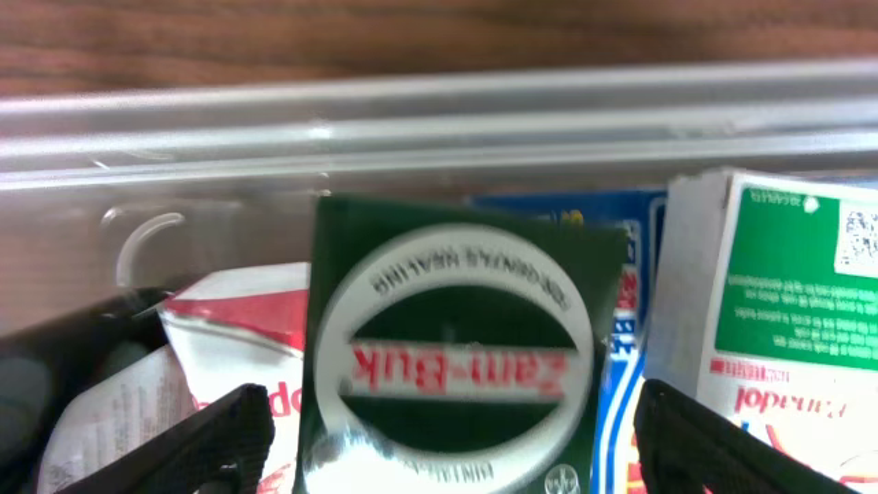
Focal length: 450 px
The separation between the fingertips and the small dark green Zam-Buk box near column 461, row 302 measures 1.1 in.
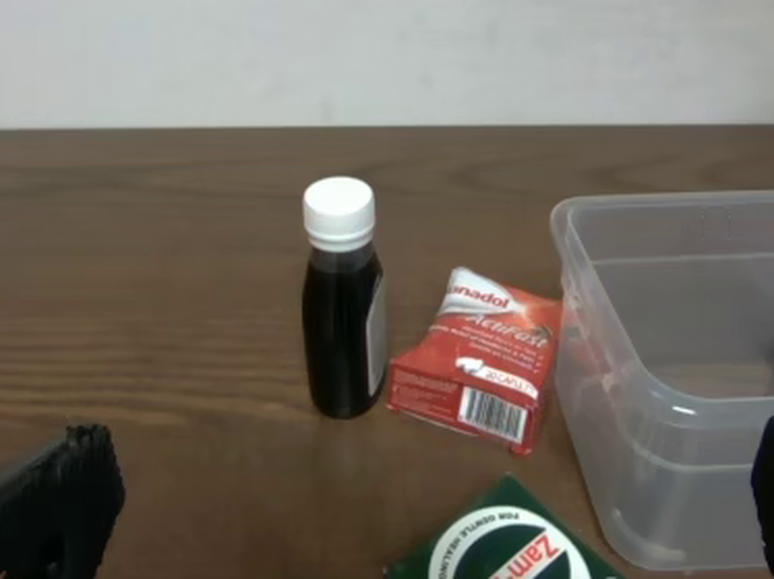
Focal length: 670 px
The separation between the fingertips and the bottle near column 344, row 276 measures 7.5 in.
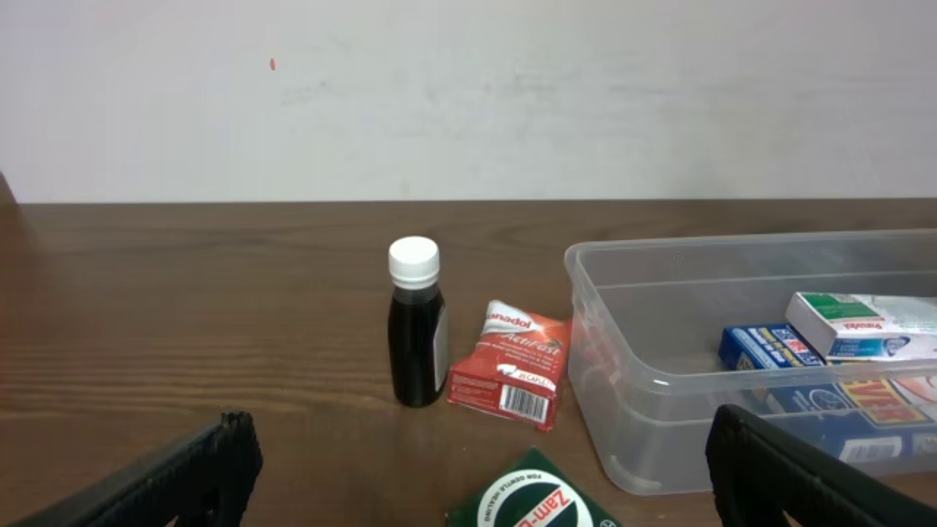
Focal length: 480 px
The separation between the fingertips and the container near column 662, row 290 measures 9.9 in.
